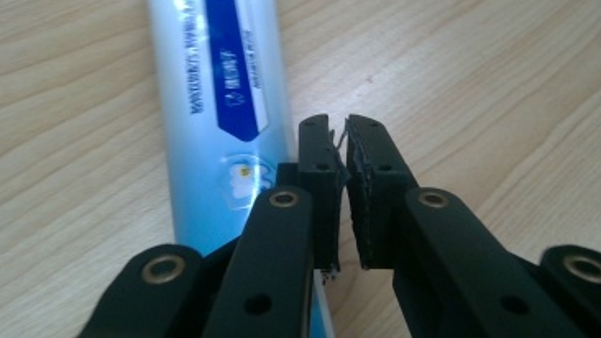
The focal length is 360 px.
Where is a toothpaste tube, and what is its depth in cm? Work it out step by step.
Position in the image: (212, 7)
Opposite edges: (163, 105), (285, 91)
Span in the image = sqrt((285 - 163)^2 + (105 - 91)^2) = 123 px
Actual span: about 3.9 cm
Distance = focal length * actual span / span in the image = 360 * 3.9 / 123 = 11.4 cm
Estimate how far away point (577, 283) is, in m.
0.054
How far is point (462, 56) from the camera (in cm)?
16.0
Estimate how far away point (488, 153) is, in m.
0.145
